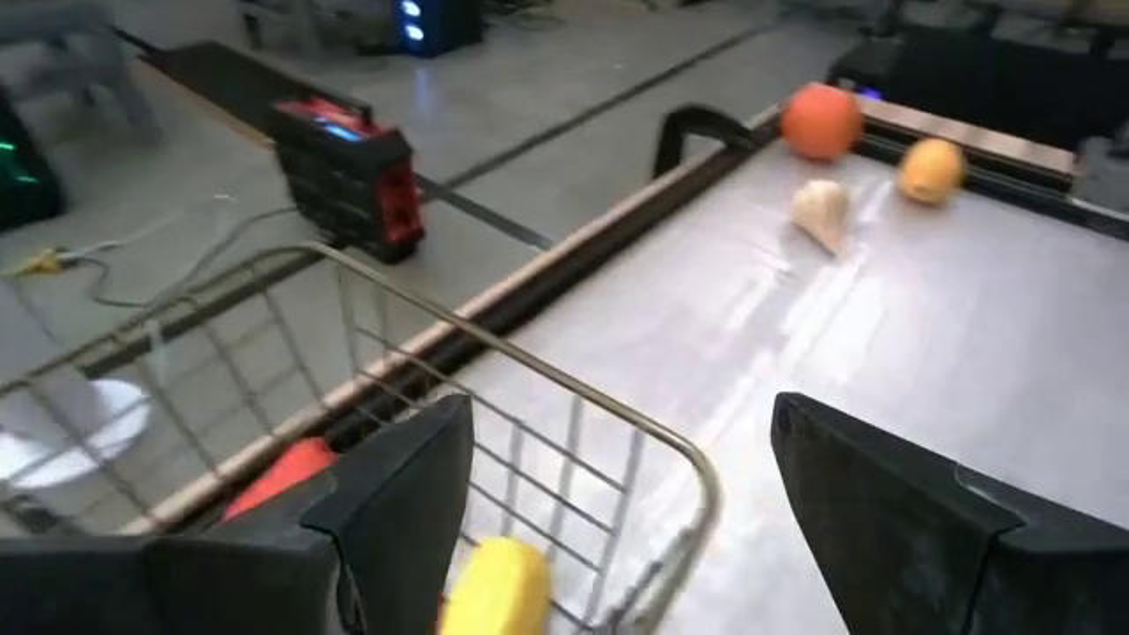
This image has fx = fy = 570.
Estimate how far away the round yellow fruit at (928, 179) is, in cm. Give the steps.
Physical size ≈ 6.1 cm
Edges: (921, 202), (942, 140)
Apparent size = √((942 - 921)² + (202 - 140)²) = 65 px
Depth = focal length · physical size / apparent size = 570 · 6.1 / 65 = 53.5 cm
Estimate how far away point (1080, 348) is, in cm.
40.9
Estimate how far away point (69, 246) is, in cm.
179.0
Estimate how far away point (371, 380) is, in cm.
33.6
